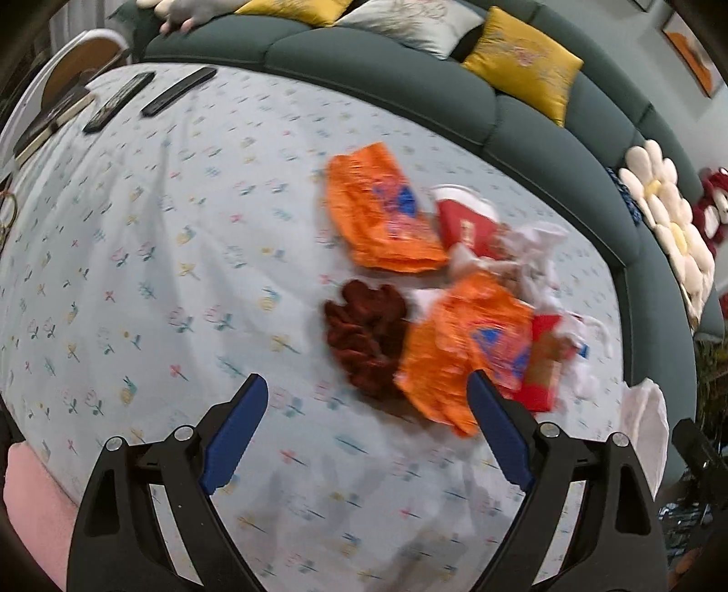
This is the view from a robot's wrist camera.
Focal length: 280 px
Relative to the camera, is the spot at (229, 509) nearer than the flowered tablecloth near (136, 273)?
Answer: Yes.
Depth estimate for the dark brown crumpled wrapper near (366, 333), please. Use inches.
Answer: About 7.4 inches.
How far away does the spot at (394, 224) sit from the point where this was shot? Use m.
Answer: About 0.254 meters.
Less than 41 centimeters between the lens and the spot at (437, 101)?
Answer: No.
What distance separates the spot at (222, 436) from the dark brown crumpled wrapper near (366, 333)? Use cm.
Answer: About 12.7 centimeters.
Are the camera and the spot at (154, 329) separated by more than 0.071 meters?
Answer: Yes.
